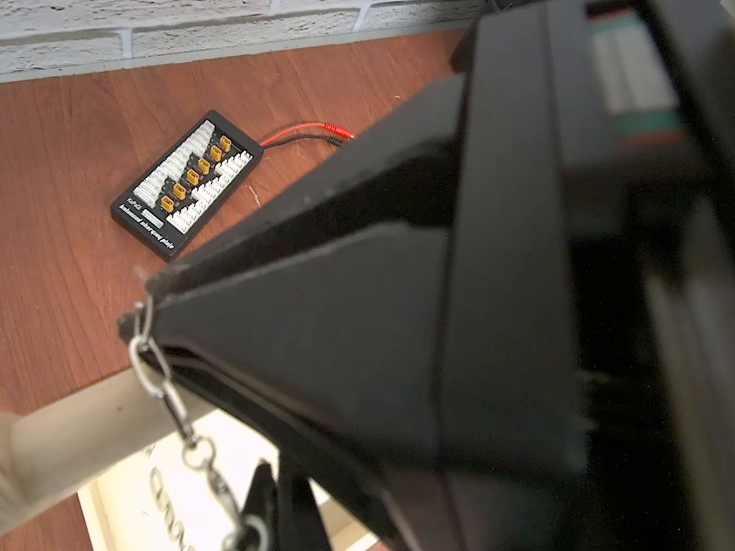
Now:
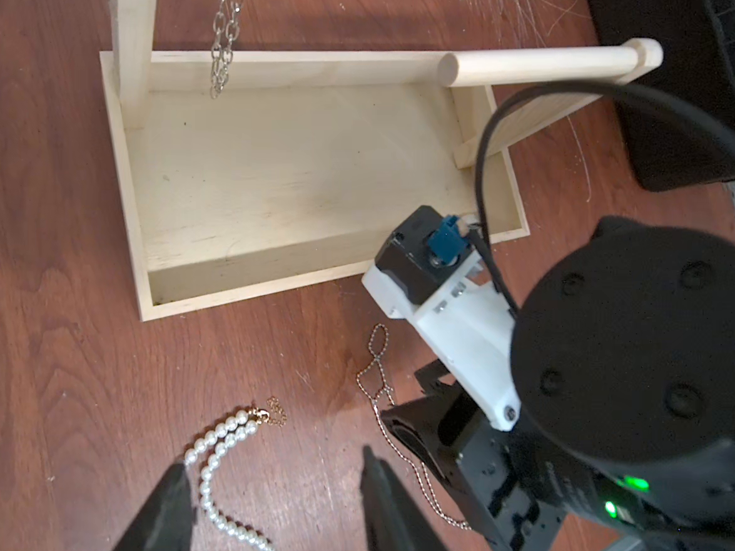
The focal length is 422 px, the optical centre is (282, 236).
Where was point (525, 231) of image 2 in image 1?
hidden
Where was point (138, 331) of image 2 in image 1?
out of view
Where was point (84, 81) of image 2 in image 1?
hidden
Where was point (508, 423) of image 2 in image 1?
out of view
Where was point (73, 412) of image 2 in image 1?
out of view
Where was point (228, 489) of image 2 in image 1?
out of view
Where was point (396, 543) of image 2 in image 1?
on the gripper
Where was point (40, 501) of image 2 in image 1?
out of view
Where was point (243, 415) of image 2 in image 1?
out of view
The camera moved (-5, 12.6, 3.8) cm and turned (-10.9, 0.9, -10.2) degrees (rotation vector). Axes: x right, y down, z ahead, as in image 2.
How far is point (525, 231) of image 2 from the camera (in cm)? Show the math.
Match in image 1: hidden, so can't triangulate
Depth ≈ 33.4 cm
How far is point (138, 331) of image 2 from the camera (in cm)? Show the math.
Match in image 1: out of view, so can't triangulate
Depth ≈ 26.3 cm
